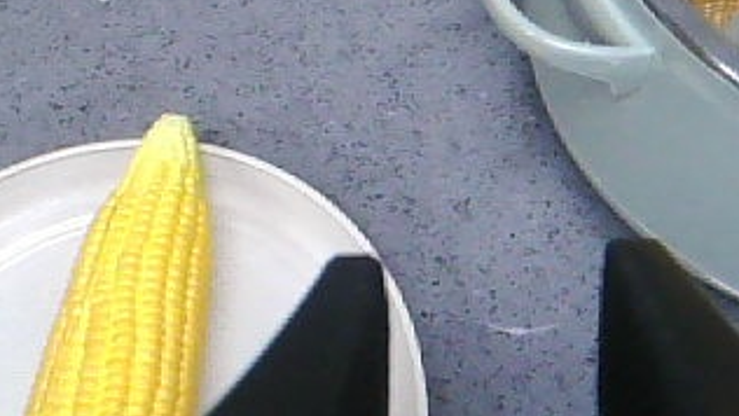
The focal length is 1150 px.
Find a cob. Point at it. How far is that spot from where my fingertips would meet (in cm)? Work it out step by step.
Where the fingertips would meet: pixel (488, 334), depth ≈ 12.0 cm
Cob: pixel (113, 400), depth ≈ 32.7 cm
Forward = object depth − fingertip depth = 32.7 − 12.0 = 20.7 cm
Right of the fingertips ≈ -10.5 cm
Down from the fingertips ≈ 6.9 cm
Straight-line distance = √(forward² + right² + down²) = √(20.7² + (-10.5)² + 6.9²) = 24.2 cm
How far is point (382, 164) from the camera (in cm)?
43.5
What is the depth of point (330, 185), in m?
0.429
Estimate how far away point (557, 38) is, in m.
0.333
